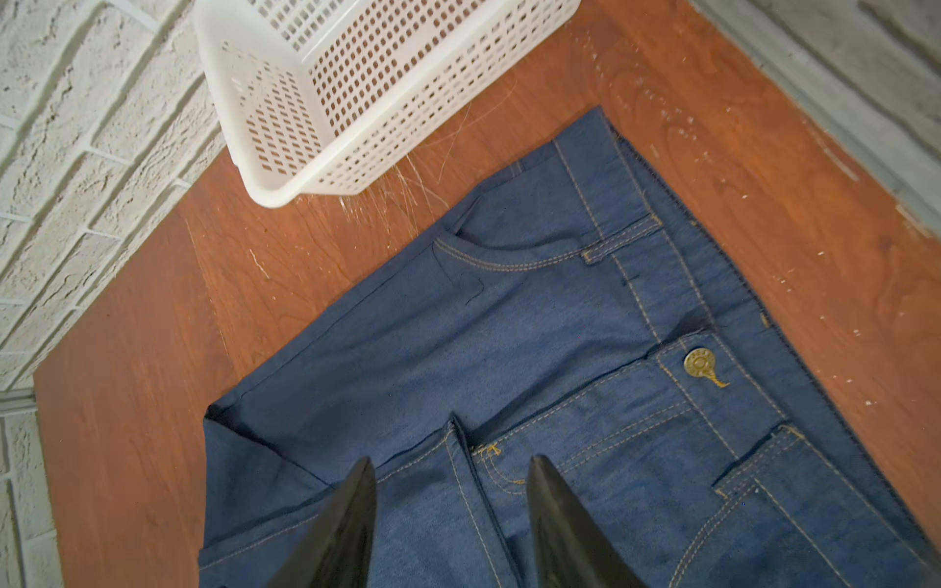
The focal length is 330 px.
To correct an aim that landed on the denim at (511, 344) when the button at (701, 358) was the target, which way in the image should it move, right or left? right
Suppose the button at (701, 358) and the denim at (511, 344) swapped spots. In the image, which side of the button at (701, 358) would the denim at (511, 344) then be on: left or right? right
